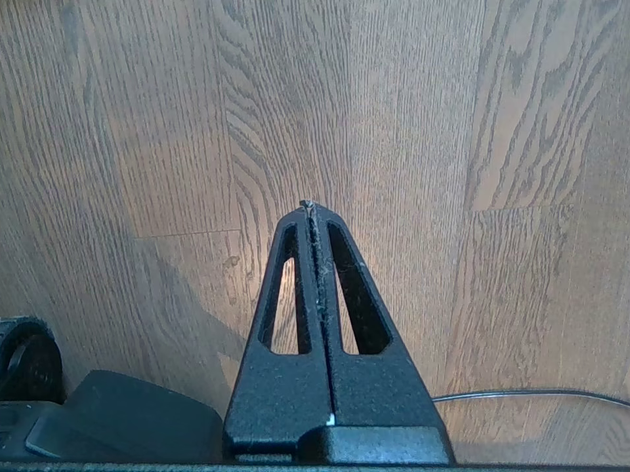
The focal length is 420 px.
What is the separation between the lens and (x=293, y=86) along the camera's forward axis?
0.41m

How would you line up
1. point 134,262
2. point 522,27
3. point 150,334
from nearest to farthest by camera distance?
1. point 522,27
2. point 134,262
3. point 150,334

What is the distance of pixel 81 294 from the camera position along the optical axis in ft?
1.60

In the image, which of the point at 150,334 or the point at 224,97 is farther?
the point at 150,334

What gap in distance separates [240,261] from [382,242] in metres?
0.16

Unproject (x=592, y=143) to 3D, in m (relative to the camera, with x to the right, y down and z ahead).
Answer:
(0.286, -0.096, 0.465)

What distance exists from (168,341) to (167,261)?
0.12 metres

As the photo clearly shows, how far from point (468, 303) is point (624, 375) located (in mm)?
262

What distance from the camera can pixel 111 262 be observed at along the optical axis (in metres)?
0.47

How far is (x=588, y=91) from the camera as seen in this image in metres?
0.44

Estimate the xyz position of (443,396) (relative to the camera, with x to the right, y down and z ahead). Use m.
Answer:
(0.171, 0.217, 0.584)

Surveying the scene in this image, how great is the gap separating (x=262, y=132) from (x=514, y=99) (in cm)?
25.2

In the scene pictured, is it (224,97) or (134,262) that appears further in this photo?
(134,262)

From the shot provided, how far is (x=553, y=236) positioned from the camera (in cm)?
50.3

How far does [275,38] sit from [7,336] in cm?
41.5

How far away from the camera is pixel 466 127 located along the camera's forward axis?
44.4cm

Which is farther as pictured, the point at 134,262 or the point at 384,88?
the point at 134,262

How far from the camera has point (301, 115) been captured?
1.398 ft

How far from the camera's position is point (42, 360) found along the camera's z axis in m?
0.47

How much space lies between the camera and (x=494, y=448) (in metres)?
0.63

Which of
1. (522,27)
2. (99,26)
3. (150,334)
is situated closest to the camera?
(99,26)

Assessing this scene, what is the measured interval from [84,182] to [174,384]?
11.46 inches

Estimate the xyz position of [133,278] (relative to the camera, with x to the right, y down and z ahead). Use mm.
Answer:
(-217, 51, 485)
